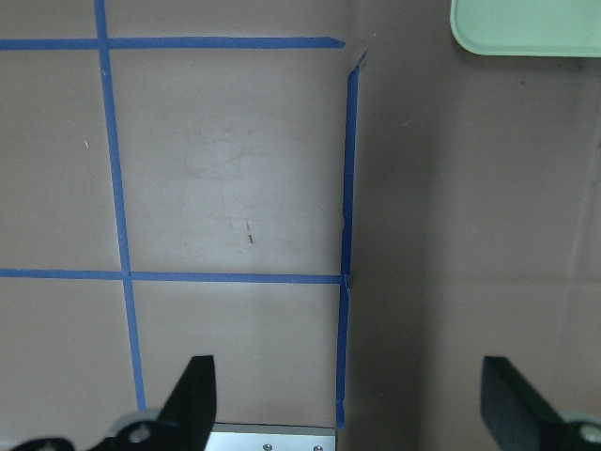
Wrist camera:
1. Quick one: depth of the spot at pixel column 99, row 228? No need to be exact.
19 in
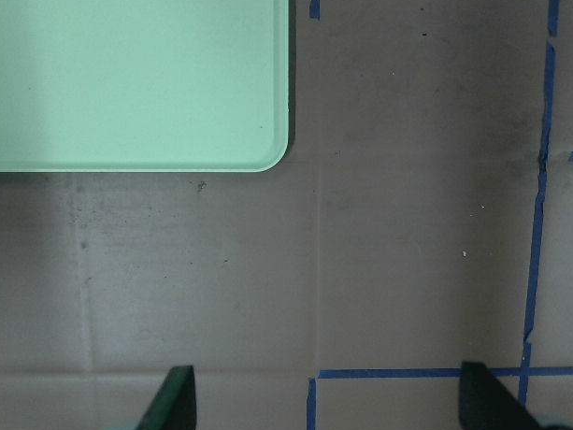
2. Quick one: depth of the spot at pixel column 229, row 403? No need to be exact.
19 in
